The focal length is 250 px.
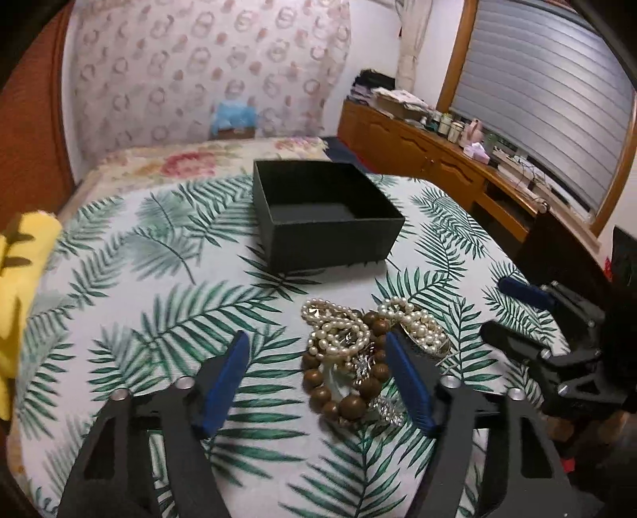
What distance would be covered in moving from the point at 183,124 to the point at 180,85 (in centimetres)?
35.3

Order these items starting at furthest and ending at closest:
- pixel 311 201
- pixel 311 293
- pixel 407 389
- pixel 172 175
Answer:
pixel 172 175
pixel 311 201
pixel 311 293
pixel 407 389

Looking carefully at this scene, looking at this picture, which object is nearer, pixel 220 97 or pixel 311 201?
pixel 311 201

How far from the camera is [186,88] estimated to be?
1272 mm

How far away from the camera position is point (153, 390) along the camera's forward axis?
0.128 metres

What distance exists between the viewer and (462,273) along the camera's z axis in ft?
0.911

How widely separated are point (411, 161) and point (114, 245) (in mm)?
1670

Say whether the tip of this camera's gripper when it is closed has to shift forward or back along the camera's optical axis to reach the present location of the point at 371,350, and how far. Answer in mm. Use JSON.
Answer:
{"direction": "forward", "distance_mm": 32}

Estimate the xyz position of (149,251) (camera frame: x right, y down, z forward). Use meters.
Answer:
(-0.174, -0.020, 0.209)

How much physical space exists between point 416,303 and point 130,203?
1.238 ft

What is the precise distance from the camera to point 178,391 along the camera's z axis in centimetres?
6.8

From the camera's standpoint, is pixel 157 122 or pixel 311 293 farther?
pixel 157 122

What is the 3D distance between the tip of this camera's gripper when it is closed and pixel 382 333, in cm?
6.4

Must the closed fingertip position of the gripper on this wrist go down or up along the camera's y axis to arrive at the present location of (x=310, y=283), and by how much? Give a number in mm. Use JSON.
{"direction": "up", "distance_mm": 24}

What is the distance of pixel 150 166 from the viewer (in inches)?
34.52

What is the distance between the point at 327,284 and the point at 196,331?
4.80 inches

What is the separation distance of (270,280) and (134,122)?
6.843 ft

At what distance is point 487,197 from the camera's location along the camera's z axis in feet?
3.411

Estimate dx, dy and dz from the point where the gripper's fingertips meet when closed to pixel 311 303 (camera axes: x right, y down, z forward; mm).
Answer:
(-6, -8, 73)

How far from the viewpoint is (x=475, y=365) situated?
18.8 centimetres

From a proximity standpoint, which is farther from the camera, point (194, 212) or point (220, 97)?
point (220, 97)

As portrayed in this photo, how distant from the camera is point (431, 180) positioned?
4.413 ft

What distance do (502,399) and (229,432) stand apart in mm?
150

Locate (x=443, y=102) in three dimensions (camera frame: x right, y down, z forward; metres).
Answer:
(1.004, -1.355, 1.426)

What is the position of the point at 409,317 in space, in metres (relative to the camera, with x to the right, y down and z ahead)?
(0.069, 0.035, 0.176)

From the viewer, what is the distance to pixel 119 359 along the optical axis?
133mm

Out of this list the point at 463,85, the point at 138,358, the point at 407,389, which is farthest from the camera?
the point at 463,85
